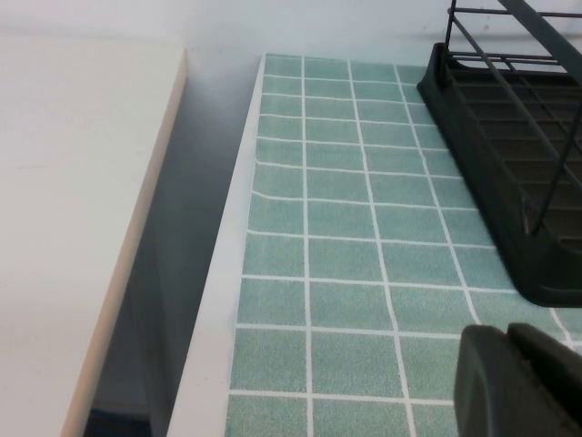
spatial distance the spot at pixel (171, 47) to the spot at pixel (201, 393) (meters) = 0.456
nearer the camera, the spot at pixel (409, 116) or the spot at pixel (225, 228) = spot at pixel (225, 228)
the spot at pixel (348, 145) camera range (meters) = 0.473
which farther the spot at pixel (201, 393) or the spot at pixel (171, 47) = spot at pixel (171, 47)
